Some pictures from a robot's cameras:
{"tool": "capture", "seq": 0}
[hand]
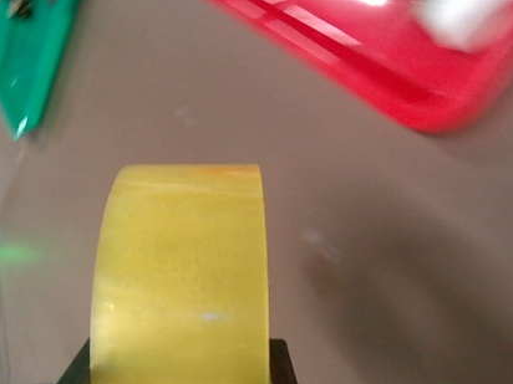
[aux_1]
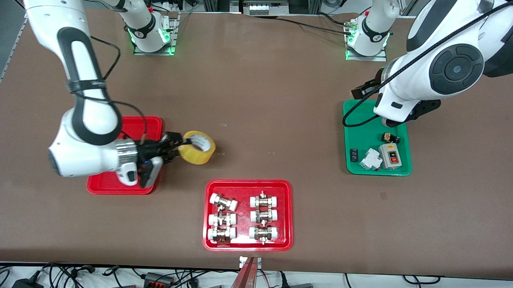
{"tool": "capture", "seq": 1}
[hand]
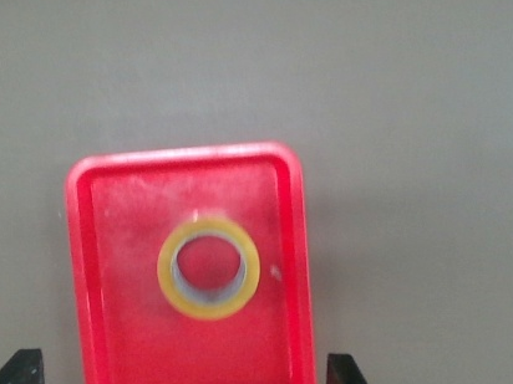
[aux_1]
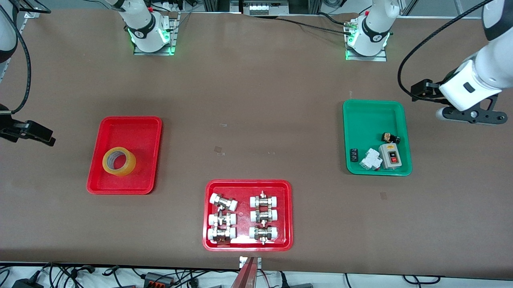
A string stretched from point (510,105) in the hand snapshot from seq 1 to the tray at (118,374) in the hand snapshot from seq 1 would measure 0.573 m.
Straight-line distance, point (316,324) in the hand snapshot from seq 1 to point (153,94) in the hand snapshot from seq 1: 0.337 m.
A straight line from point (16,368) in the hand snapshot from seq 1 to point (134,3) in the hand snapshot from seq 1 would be 0.497 m long.
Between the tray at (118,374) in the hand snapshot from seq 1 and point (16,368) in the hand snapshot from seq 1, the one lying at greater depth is the tray at (118,374) in the hand snapshot from seq 1.
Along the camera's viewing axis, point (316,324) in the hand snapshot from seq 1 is 0.592 m out.
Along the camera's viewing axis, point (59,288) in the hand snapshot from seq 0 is 0.707 m out.
